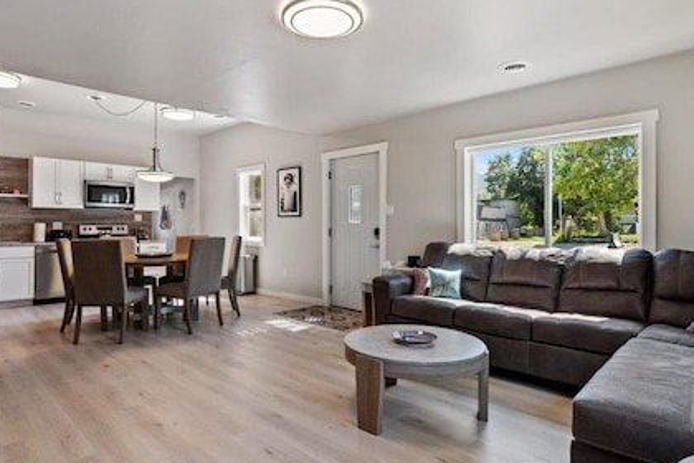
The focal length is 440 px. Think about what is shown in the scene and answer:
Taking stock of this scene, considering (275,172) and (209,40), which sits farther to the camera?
(275,172)

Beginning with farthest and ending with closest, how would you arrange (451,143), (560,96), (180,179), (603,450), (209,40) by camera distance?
(180,179), (451,143), (560,96), (209,40), (603,450)

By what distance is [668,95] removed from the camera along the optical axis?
11.0 ft

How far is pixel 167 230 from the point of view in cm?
781

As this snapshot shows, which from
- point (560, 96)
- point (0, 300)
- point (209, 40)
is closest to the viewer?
point (209, 40)

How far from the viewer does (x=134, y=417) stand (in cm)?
252

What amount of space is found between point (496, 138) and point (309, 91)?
1.84 m

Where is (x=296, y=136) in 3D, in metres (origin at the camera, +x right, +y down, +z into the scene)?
(-0.73, -1.37, 6.30)

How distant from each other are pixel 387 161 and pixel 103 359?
138 inches

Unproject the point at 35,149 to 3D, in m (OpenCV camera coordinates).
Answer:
(-4.56, -1.20, 6.31)

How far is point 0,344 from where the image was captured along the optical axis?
3.93 m

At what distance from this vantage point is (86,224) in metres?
6.69

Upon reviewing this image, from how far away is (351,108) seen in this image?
4652 mm

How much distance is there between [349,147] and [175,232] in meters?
4.12

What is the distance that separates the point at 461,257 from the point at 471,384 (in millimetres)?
1273

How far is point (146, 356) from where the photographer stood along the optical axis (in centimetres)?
365

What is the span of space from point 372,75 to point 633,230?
8.09 feet

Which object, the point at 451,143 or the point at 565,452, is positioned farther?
the point at 451,143

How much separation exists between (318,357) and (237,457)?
157 centimetres

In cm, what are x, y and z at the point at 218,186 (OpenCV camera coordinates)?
(-227, -81, 769)

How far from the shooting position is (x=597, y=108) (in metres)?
3.70

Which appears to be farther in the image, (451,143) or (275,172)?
(275,172)

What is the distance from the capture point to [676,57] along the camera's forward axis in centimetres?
332
